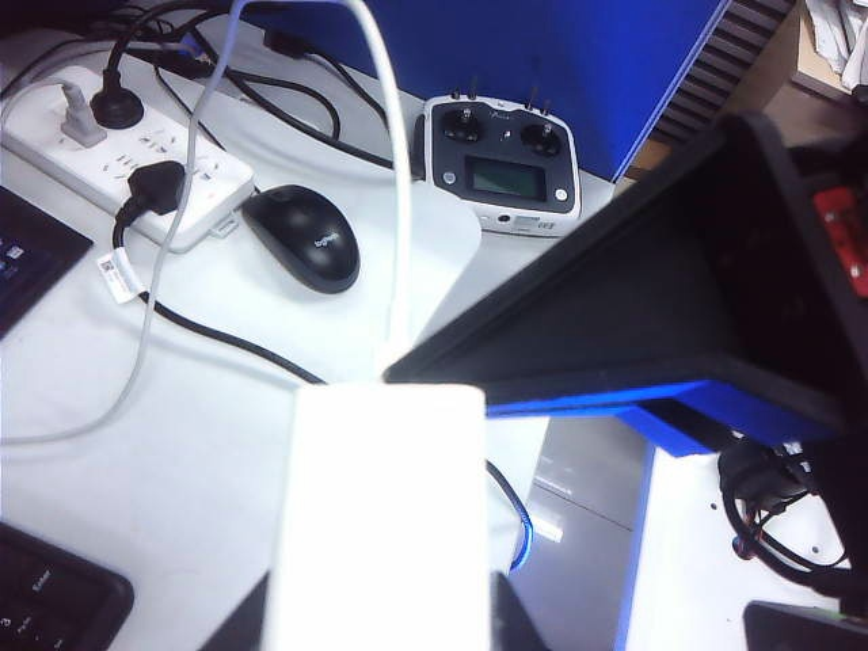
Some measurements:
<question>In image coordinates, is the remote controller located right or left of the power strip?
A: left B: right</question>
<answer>B: right</answer>
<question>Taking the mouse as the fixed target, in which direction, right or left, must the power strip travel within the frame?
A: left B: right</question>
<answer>B: right</answer>
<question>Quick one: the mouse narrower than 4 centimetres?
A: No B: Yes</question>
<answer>A: No</answer>
